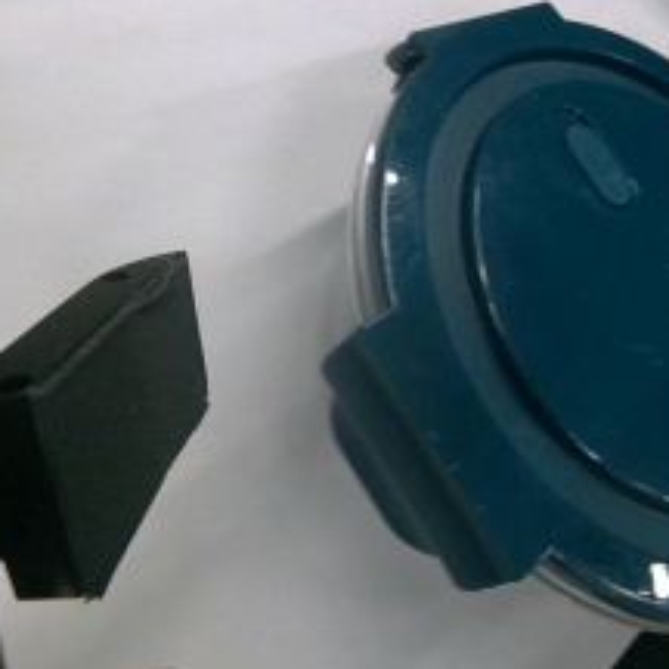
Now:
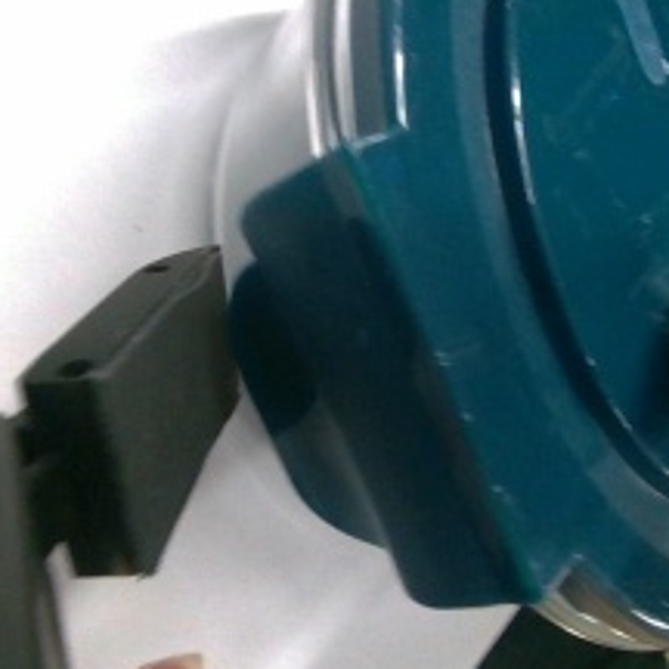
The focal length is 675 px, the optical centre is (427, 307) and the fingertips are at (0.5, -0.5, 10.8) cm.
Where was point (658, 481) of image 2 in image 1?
[641, 498]
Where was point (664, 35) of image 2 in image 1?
[630, 162]
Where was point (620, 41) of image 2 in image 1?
[581, 186]
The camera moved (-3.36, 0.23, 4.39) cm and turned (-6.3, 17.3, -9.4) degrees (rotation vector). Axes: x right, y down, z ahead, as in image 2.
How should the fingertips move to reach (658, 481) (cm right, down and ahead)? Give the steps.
In image 1: (641, 498)
Lens distortion: small
With the camera's turn undone = (641, 498) rotated by (6.3, -17.3, 9.4) degrees = (403, 428)
Shift in x = 403 − 658 = -255 px
Pixels from centre = 403 − 427 = -24 px
Depth = (focal length × move right − pixels from centre × move ahead) / shift = (675 × (-3.36) − (-24) × 4.39) / (-255) = (-2268 − (-105.36)) / (-255) = -2162.64 / (-255) = 8.5 cm
Right of the camera = (x − centre x) × depth / focal length = (658 − 427) × 8.5 / 675 = 2.9 cm
Down from the camera = (y − centre y) × depth / focal length = (481 − 307) × 8.5 / 675 = 2.2 cm
Offset = (right, down, depth) − fingertips = (2.9, 2.2, 8.5) − (0.5, -0.5, 10.8) = (2.4, 2.7, -2.3) cm
Would closing now pinch that exact spot? no
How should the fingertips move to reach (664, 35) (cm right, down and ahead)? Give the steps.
In image 1: (630, 162)
Lens distortion: small
With the camera's turn undone = (630, 162) rotated by (6.3, -17.3, 9.4) degrees = (450, 109)
Shift in x = 450 − 664 = -214 px
Pixels from centre = 450 − 427 = 23 px
Depth = (focal length × move right − pixels from centre × move ahead) / shift = (675 × (-3.36) − 23 × 4.39) / (-214) = (-2268 − 100.97) / (-214) = -2368.97 / (-214) = 11.1 cm
Right of the camera = (x − centre x) × depth / focal length = (664 − 427) × 11.1 / 675 = 3.9 cm
Down from the camera = (y − centre y) × depth / focal length = (35 − 307) × 11.1 / 675 = -4.5 cm
Offset = (right, down, depth) − fingertips = (3.9, -4.5, 11.1) − (0.5, -0.5, 10.8) = (3.4, -4.0, 0.3) cm
Would closing now pinch that exact spot? no
